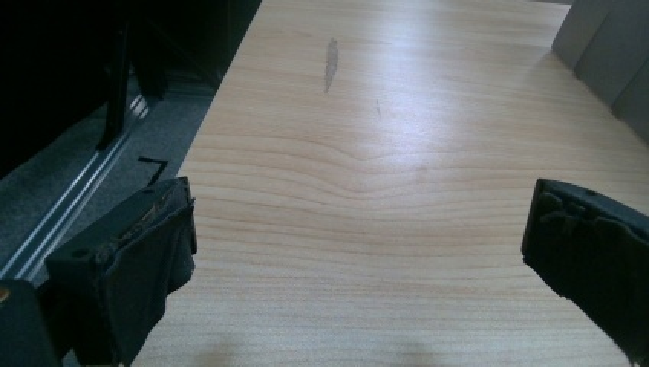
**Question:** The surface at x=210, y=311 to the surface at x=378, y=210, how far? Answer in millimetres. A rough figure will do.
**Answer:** 84 mm

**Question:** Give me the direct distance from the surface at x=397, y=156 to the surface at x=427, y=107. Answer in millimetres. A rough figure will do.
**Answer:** 62 mm

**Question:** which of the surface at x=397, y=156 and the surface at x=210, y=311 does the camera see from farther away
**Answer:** the surface at x=397, y=156

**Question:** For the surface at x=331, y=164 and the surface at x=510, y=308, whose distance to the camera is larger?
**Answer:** the surface at x=331, y=164

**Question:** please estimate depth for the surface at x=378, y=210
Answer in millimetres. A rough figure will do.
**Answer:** 158 mm

